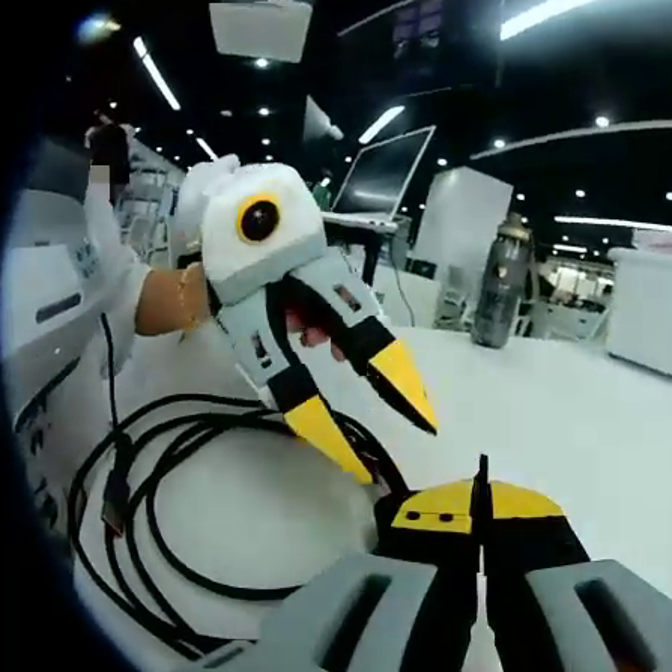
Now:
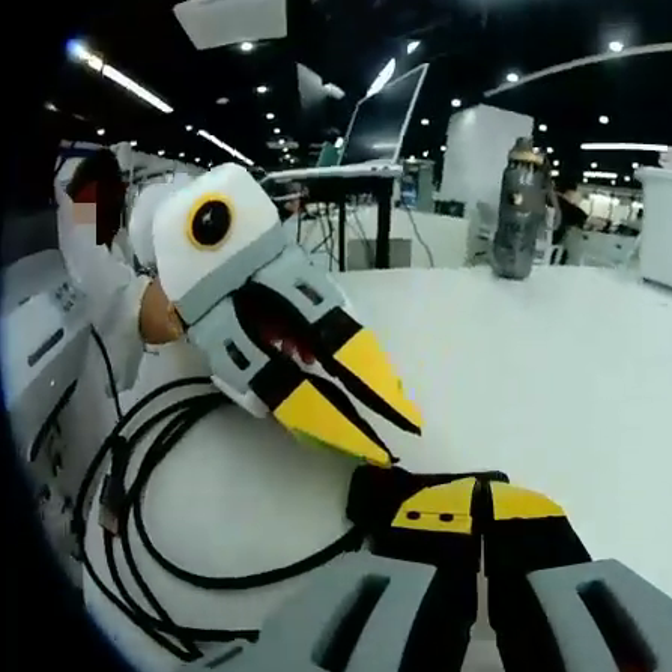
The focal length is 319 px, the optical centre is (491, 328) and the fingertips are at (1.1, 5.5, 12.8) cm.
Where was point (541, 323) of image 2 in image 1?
[521, 388]
